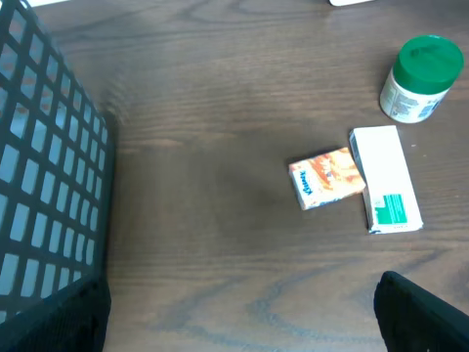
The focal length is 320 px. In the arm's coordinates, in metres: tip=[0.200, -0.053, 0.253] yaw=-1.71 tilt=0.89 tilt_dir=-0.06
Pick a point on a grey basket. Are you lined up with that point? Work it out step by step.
Grey basket: pixel (21, 150)
Where the gripper would land if lowered vertically: (265, 312)
Offset right in the picture ≈ -0.176 m
Offset up in the picture ≈ 0.107 m
Picture right, in the arm's axes = (cos(yaw), sin(yaw)) = (cos(-1.71), sin(-1.71)) = (-0.139, -0.990)
Picture up, in the arm's axes = (-sin(yaw), cos(yaw)) = (0.990, -0.139)
Move = offset right · picture right + offset up · picture up = -0.176 · (-0.139, -0.990) + 0.107 · (0.990, -0.139) = (0.130, 0.159) m
Goal = tip + move = (0.200, -0.053) + (0.130, 0.159) = (0.330, 0.106) m
Distance to move = √(0.130² + 0.159²) = 0.205 m
Lined up (within 0.02 m)? 0.205 ≥ 0.02, so no
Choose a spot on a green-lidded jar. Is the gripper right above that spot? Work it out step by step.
Green-lidded jar: pixel (429, 64)
Where the gripper would land if lowered vertically: (265, 312)
Offset right in the picture ≈ 0.185 m
Offset up in the picture ≈ 0.244 m
Picture right, in the arm's axes = (cos(yaw), sin(yaw)) = (cos(-1.71), sin(-1.71)) = (-0.139, -0.990)
Picture up, in the arm's axes = (-sin(yaw), cos(yaw)) = (0.990, -0.139)
Move = offset right · picture right + offset up · picture up = 0.185 · (-0.139, -0.990) + 0.244 · (0.990, -0.139) = (0.216, -0.217) m
Goal = tip + move = (0.200, -0.053) + (0.216, -0.217) = (0.416, -0.270) m
Distance to move = √(0.216² + (-0.217)²) = 0.306 m
Lined up (within 0.02 m)? 0.306 ≥ 0.02, so no
